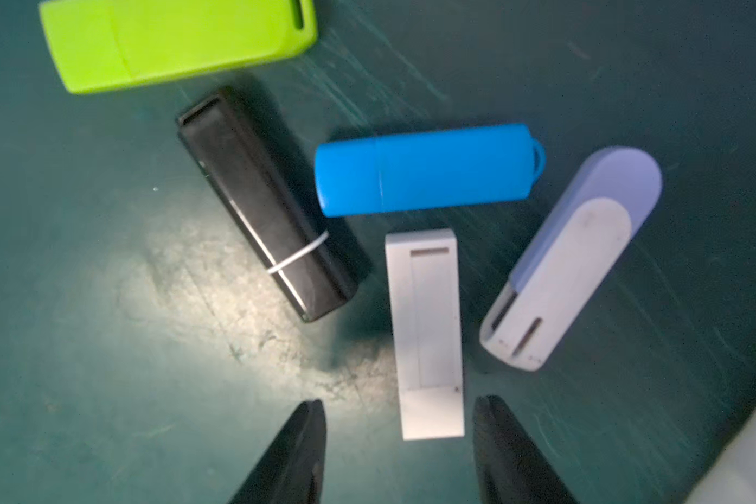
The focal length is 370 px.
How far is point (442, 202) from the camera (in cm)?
8.9
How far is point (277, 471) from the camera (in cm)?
6.9
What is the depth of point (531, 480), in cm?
6.7
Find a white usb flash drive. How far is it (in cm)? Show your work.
Pixel: (418, 253)
Opposite edges: (419, 231), (435, 438)
Apparent size = sqrt((435 - 419)^2 + (438 - 231)^2) = 208 px
Actual size ≈ 5.5 cm
Distance = focal length * actual size / apparent size = 370 * 5.5 / 208 = 9.8 cm
